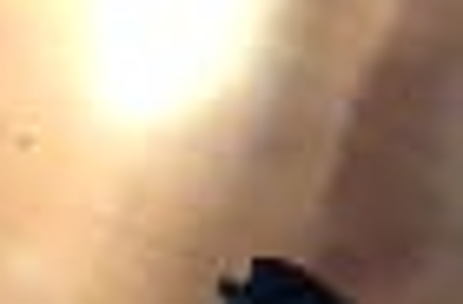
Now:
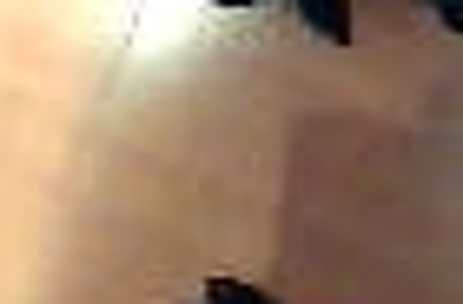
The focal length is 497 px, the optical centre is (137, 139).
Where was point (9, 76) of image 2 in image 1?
out of view
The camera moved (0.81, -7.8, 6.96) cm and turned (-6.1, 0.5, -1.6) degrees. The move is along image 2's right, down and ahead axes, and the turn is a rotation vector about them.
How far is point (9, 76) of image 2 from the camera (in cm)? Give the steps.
In image 1: out of view, so can't triangulate
Depth ≈ 12.7 cm
